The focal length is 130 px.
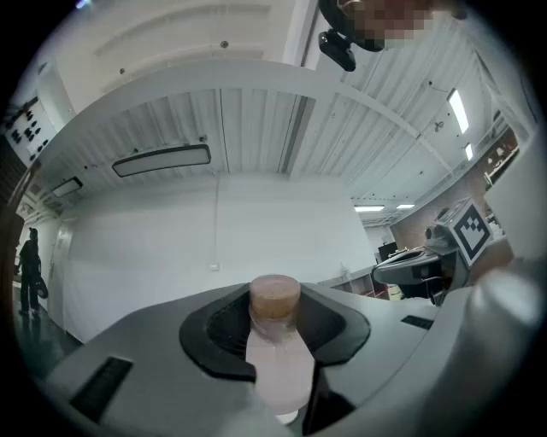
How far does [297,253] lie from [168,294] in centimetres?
138.5

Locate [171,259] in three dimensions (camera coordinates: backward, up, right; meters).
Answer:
(-1.102, -0.430, -1.054)

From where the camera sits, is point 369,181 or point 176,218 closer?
point 176,218

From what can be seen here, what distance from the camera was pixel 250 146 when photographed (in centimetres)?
144.6

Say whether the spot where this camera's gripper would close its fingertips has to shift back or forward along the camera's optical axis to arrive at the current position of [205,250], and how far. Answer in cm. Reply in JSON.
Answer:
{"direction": "forward", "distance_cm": 110.3}

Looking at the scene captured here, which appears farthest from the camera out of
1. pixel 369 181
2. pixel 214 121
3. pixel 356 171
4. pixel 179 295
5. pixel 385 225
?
pixel 385 225

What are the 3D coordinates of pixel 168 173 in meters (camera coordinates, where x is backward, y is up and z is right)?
(-1.504, 0.635, -1.496)

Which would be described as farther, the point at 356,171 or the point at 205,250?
the point at 356,171

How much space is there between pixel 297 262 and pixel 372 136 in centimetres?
208.7

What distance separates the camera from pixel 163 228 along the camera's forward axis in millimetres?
1236

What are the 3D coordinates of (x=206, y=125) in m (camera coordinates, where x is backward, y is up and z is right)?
(-1.092, 0.975, -0.698)

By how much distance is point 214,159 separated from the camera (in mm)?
1507

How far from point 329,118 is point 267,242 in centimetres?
161.8

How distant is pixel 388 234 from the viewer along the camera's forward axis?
15.200 feet

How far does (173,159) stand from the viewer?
0.99 meters

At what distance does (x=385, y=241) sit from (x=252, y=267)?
19.453ft

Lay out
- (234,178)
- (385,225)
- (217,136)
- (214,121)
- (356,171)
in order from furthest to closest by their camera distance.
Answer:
(385,225)
(356,171)
(234,178)
(217,136)
(214,121)

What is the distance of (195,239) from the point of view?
1249mm

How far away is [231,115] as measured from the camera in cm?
106.9

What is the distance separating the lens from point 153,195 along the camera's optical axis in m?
1.41

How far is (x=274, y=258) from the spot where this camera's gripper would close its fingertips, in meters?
1.24

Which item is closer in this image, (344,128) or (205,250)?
(205,250)

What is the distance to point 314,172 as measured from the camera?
204.3 centimetres

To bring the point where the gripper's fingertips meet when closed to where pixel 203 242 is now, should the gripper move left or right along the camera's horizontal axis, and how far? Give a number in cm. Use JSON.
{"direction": "left", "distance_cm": 73.5}

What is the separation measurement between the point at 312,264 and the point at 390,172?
9.430ft

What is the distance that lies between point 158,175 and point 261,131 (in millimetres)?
1597

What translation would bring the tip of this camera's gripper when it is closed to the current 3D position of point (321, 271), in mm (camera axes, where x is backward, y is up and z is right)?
(-1175, -533, 518)
